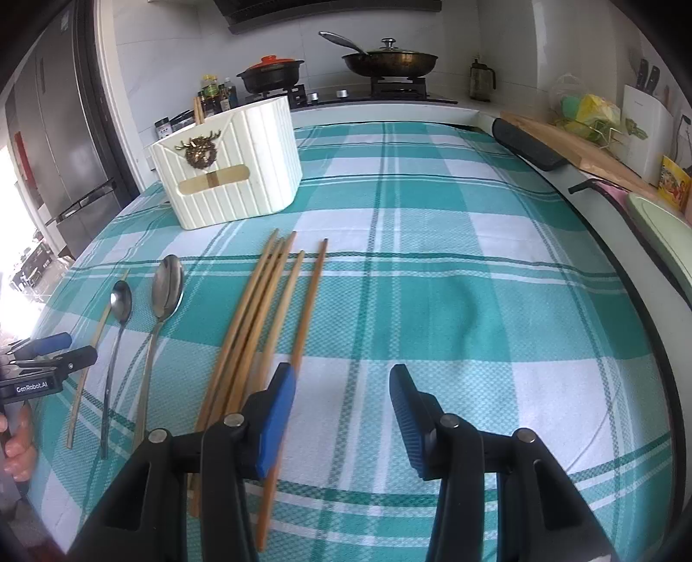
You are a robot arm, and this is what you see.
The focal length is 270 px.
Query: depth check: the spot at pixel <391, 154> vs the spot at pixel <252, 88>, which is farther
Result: Between the spot at pixel <391, 154> and the spot at pixel <252, 88>, the one lying at greater depth is the spot at pixel <252, 88>.
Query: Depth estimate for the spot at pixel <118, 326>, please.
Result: The photo places the spot at pixel <118, 326> at a depth of 19.4 centimeters.
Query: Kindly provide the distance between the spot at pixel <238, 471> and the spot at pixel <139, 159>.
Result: A straight line from the spot at pixel <238, 471> to the spot at pixel <139, 159> would be 98.0 centimeters long.
